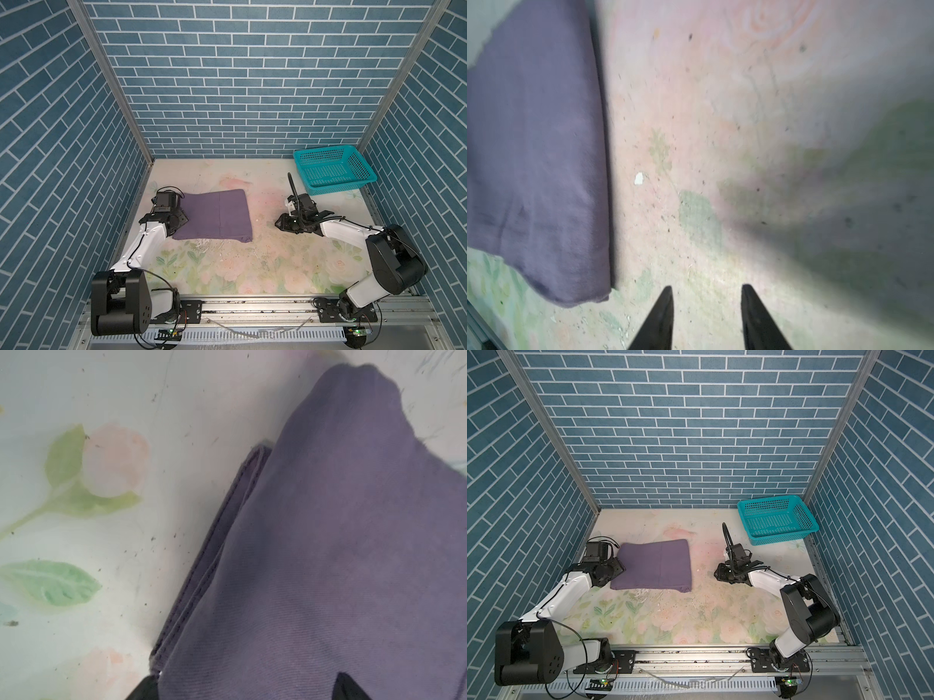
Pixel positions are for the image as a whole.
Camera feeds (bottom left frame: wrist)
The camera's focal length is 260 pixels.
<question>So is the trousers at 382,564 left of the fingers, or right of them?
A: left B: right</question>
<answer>B</answer>
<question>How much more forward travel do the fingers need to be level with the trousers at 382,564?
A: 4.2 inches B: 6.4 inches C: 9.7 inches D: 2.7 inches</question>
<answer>D</answer>
